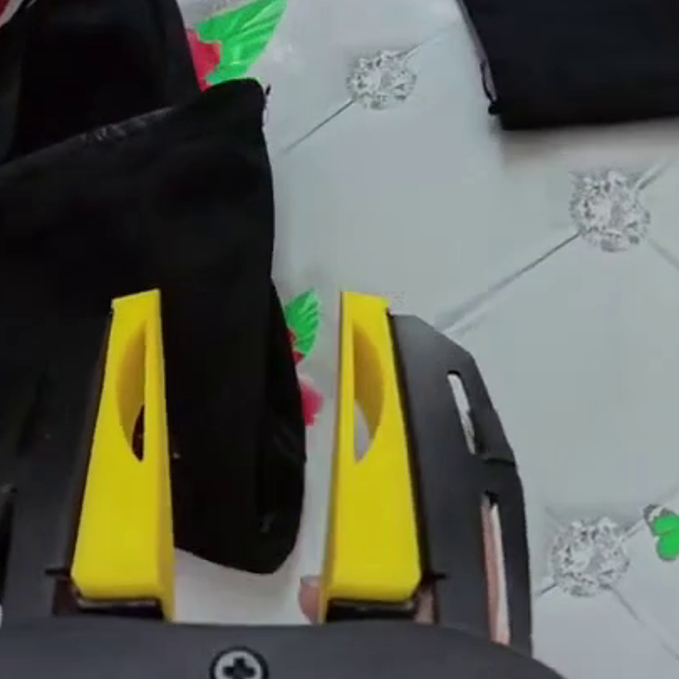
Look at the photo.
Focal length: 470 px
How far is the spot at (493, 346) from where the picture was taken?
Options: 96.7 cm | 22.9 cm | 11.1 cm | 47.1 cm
22.9 cm
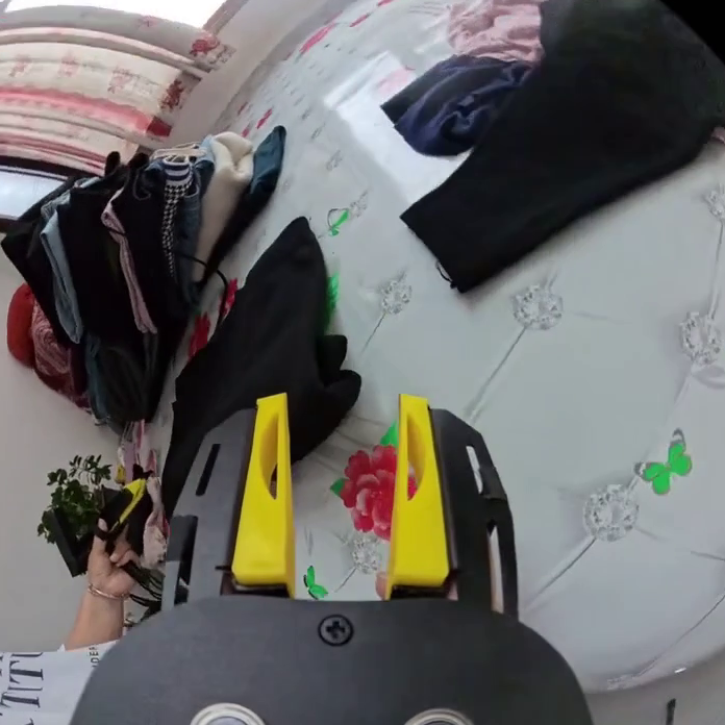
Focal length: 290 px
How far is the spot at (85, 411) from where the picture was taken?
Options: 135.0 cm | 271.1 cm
135.0 cm
